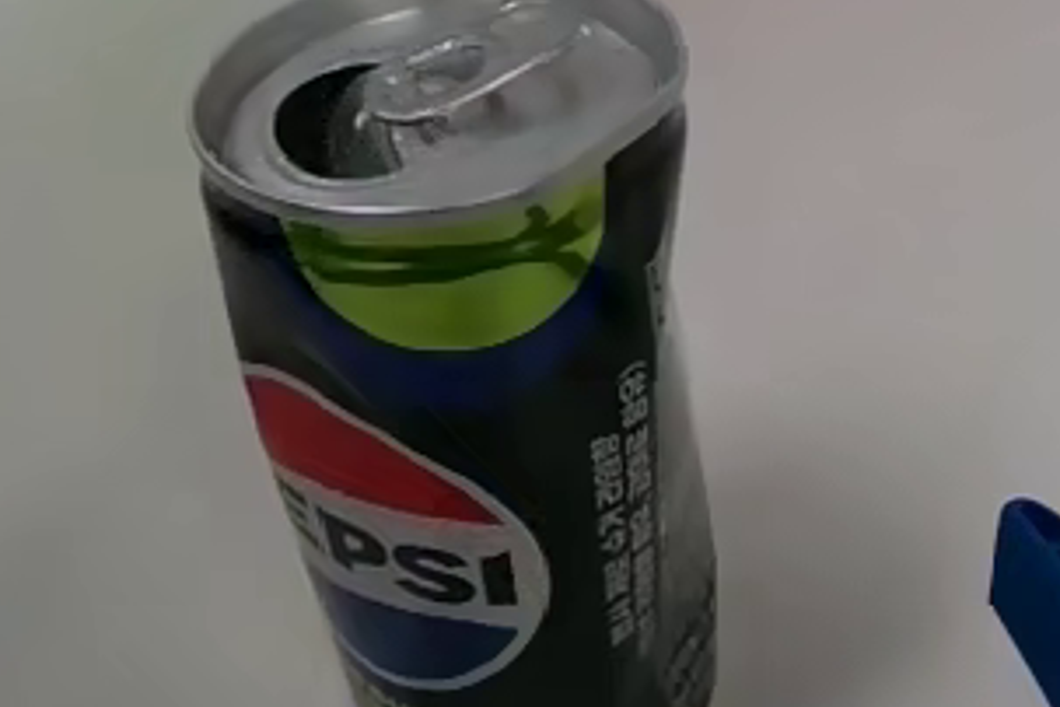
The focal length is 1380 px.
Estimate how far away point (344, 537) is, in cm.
15.1
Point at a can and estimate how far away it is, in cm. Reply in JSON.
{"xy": [474, 386], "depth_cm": 13.2}
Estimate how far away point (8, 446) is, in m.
0.257
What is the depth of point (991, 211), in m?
0.278
